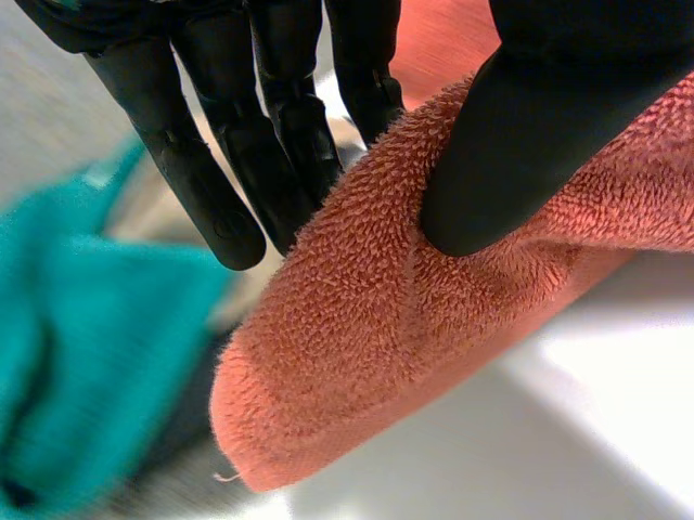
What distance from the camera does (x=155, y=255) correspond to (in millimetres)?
213

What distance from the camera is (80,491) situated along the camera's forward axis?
0.162 metres

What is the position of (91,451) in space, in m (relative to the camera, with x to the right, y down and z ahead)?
(-0.103, 0.075, 0.169)

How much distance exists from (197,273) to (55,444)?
0.293 feet

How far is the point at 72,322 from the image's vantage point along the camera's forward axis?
0.671ft

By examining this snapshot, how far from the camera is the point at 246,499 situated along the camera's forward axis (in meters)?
0.168

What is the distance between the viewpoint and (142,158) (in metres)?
0.249

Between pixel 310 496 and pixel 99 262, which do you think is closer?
pixel 310 496

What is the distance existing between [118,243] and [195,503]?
0.134m

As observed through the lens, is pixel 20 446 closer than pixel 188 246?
Yes

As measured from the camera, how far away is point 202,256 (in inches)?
8.28

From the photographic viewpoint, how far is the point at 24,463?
0.164 metres

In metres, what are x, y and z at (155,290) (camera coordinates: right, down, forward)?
(-0.093, 0.013, 0.205)

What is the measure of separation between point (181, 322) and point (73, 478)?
0.235ft

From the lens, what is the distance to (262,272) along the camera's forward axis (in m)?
0.217

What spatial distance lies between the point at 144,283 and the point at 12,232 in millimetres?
108
